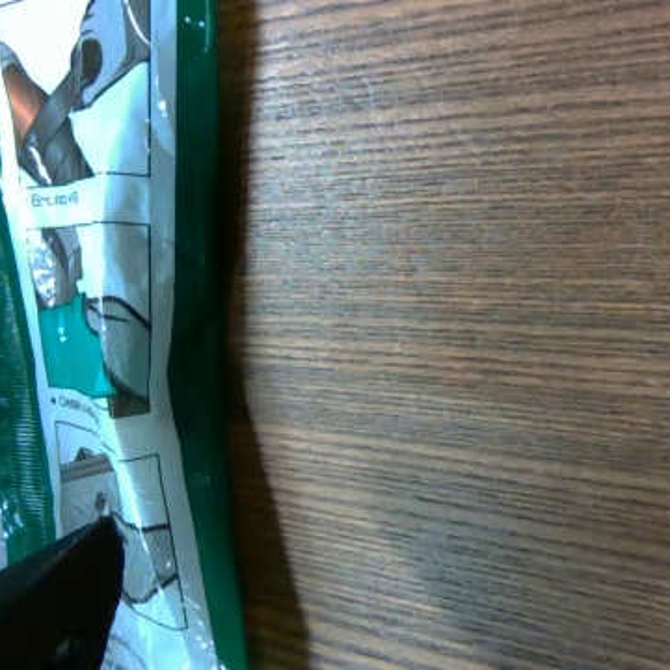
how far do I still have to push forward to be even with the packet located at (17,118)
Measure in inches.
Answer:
3 in along the approach axis.
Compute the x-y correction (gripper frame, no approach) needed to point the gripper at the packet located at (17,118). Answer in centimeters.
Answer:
The gripper should go 9 cm left and 6 cm up.
